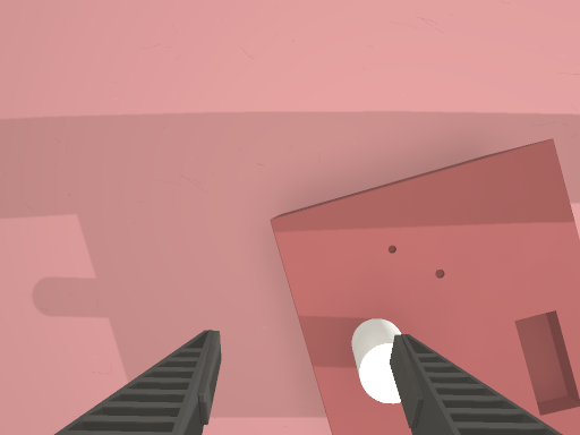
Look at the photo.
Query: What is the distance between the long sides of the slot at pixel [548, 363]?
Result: 23 millimeters
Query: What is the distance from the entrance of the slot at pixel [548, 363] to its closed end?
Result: 11 millimeters
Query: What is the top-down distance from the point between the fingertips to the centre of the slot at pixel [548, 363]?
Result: 138 millimeters
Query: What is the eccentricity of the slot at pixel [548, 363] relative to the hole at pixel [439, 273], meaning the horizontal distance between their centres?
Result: 78 millimeters
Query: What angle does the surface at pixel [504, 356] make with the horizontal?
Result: 0°
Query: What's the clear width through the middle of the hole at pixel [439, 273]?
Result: 5 millimeters
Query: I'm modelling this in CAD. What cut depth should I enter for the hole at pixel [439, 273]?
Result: 3 millimeters
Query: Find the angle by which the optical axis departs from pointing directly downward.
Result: 5°
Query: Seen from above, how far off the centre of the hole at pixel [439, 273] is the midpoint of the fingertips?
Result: 74 millimeters
